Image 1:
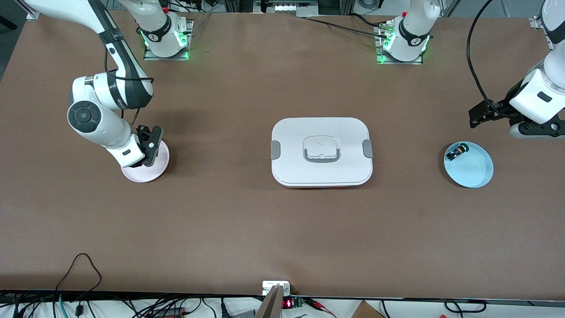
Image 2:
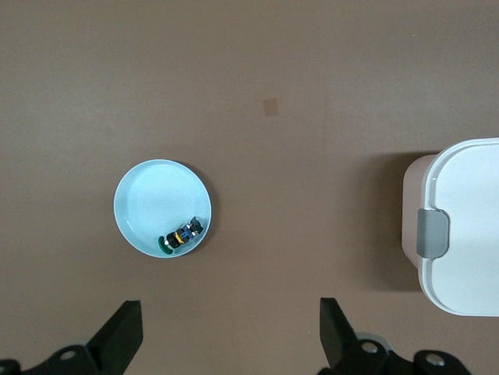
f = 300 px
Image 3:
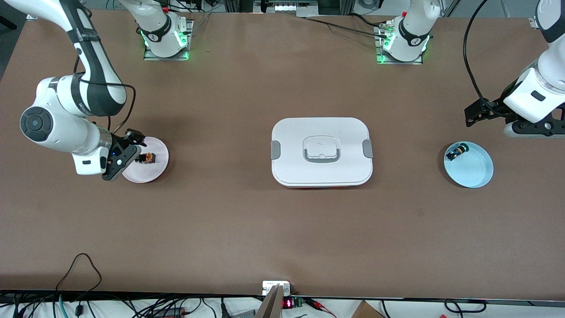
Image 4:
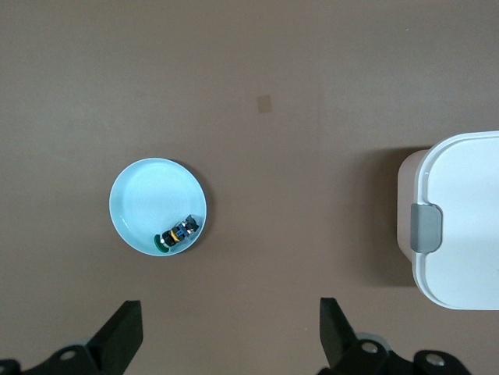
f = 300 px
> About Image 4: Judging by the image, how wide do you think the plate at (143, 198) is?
approx. 18.5cm
